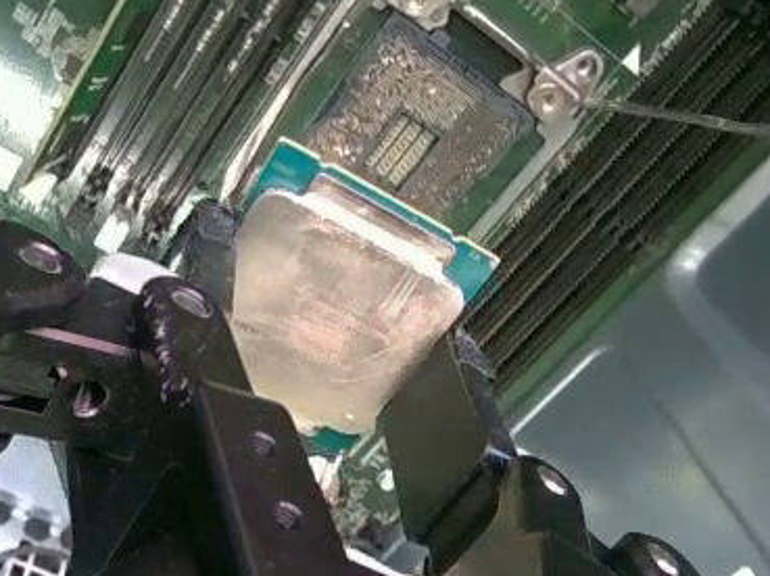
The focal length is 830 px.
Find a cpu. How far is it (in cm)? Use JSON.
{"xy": [339, 293], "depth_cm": 14.5}
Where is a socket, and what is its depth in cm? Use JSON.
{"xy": [432, 97], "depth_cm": 22.4}
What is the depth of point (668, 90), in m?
0.228
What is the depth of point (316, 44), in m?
0.219
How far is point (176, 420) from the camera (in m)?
0.092
